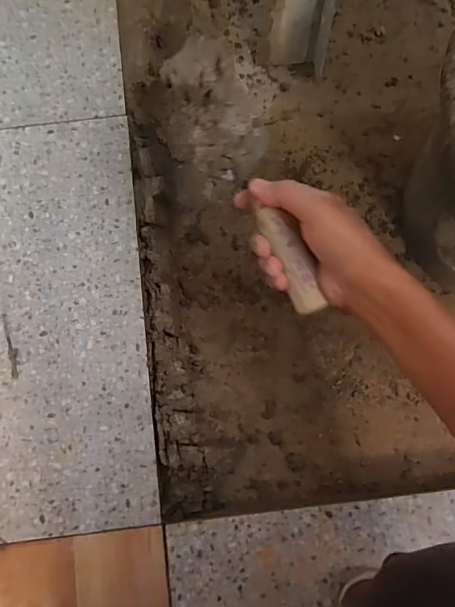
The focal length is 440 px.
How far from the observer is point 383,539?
0.47m

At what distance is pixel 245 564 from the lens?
0.47 m

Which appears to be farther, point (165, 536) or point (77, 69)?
point (77, 69)

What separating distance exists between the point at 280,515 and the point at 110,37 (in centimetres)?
64.0

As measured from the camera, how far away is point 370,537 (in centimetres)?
47.5

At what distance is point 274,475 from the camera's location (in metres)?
0.53

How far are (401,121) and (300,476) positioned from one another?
0.49 meters

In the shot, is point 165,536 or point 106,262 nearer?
point 165,536

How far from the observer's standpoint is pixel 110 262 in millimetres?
532

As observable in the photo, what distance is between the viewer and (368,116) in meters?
0.61

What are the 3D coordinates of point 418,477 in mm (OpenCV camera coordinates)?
(227, 207, 520)

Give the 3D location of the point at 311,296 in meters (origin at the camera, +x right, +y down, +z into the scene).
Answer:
(0.077, -0.007, 0.396)

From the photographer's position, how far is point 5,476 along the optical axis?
1.611 ft

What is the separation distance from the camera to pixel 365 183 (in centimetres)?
58.9

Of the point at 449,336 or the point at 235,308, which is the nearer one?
the point at 449,336

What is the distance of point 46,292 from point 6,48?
34.7 cm

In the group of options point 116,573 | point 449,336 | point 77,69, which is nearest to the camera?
point 449,336

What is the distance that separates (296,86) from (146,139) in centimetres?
22.7

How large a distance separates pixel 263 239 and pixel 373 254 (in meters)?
0.10

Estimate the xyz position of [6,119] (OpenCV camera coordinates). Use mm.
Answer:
(-290, -241, 568)

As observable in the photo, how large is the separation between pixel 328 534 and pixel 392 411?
0.534 ft

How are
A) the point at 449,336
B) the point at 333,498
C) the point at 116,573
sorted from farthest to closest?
the point at 333,498
the point at 116,573
the point at 449,336

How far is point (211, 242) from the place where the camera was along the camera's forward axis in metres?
0.58
